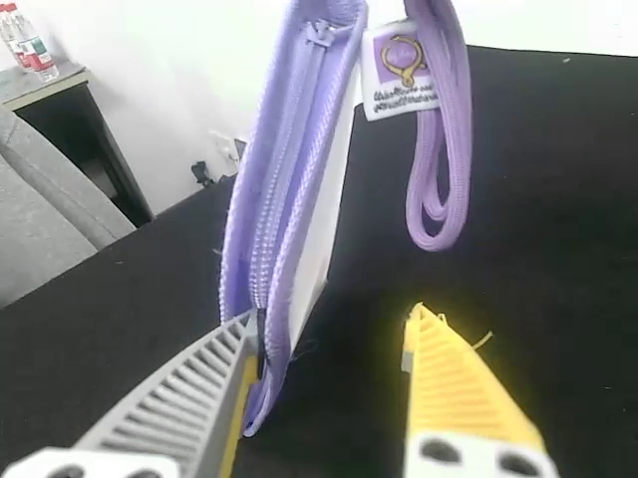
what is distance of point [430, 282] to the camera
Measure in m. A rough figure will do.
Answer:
around 0.34 m
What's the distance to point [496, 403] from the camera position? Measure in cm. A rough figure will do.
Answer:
around 9 cm
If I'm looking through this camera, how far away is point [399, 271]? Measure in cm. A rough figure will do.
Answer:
around 36 cm
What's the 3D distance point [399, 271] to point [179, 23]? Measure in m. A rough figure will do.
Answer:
around 1.11 m
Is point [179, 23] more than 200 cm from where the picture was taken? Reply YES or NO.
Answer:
NO
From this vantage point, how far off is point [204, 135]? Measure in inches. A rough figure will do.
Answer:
around 58 in
